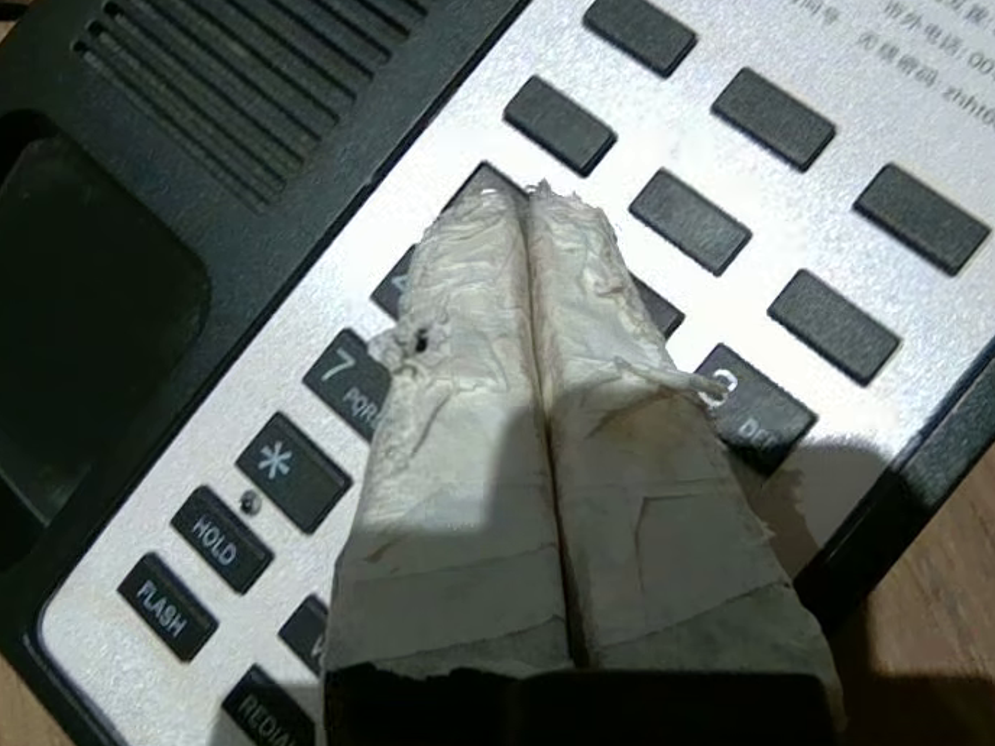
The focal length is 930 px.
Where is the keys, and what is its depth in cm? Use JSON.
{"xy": [692, 223], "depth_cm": 12.4}
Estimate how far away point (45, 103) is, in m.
0.154
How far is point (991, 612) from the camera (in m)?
0.148
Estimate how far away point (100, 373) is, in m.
0.154
